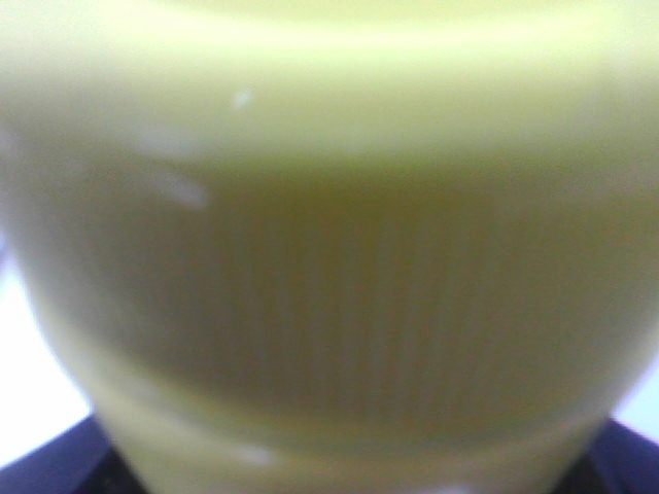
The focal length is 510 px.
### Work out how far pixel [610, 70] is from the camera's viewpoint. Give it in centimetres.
24.6 centimetres

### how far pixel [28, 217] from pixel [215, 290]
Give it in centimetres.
5.8 centimetres

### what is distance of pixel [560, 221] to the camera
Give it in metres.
0.133 metres

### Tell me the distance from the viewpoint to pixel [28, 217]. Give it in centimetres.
12.9 centimetres

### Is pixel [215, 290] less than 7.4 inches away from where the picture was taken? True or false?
True

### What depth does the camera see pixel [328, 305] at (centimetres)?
10.3 centimetres

